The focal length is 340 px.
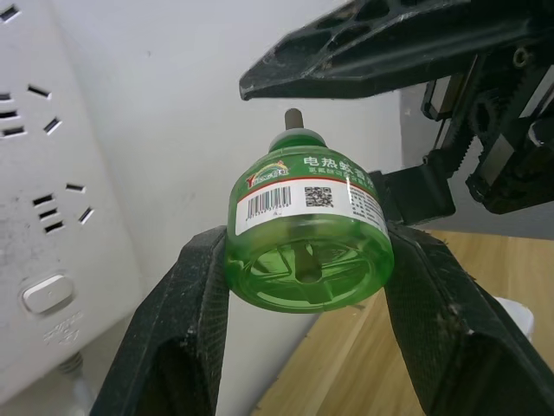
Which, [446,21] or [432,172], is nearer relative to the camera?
[446,21]

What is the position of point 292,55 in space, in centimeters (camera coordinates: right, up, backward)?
(0.4, 3.7, -8.4)

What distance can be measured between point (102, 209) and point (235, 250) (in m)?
0.109

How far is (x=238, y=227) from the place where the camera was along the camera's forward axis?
0.266 ft

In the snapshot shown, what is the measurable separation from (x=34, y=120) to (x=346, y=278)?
5.03 inches

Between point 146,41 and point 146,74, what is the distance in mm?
21

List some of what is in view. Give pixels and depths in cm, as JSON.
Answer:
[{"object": "green liquid bottle", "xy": [305, 227], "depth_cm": 7.2}]

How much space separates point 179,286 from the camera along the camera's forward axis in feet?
0.221

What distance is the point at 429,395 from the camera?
67 millimetres

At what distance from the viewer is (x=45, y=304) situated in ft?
0.478

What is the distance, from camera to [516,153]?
0.096 meters

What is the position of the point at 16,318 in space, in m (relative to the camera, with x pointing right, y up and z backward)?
(-0.108, -0.046, -0.139)

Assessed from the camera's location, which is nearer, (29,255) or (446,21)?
(446,21)

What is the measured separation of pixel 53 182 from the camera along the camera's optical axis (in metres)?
0.138

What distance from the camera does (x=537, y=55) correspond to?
0.261 ft

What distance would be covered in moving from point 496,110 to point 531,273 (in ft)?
1.344

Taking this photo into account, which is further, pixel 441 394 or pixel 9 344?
pixel 9 344

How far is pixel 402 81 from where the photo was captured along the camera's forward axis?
2.94 inches
